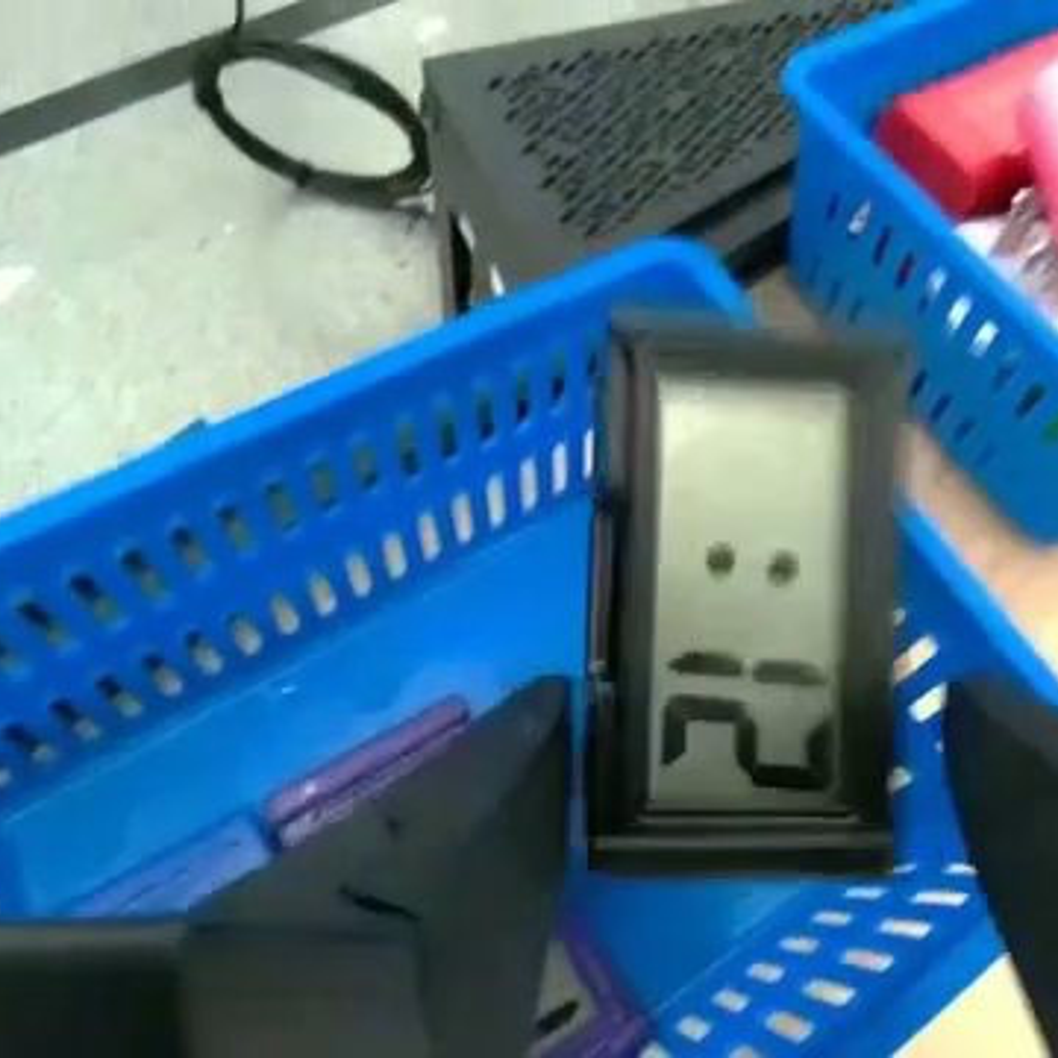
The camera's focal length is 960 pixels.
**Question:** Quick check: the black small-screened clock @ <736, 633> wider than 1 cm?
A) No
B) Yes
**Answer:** B

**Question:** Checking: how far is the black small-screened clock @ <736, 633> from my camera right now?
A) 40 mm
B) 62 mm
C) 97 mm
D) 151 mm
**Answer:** C

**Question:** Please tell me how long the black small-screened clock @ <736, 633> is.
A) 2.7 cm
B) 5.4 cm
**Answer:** B

